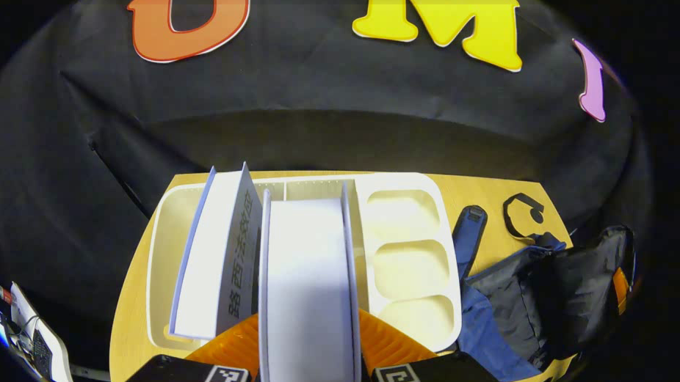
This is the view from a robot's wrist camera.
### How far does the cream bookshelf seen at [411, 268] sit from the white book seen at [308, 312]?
17.3 centimeters

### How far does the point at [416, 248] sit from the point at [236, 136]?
43.4 centimeters

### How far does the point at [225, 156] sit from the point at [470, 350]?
66.9 centimeters

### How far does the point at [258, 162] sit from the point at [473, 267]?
54.1 centimeters

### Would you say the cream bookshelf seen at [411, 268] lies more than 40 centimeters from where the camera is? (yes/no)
no

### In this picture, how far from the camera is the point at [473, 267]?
38.2 centimeters

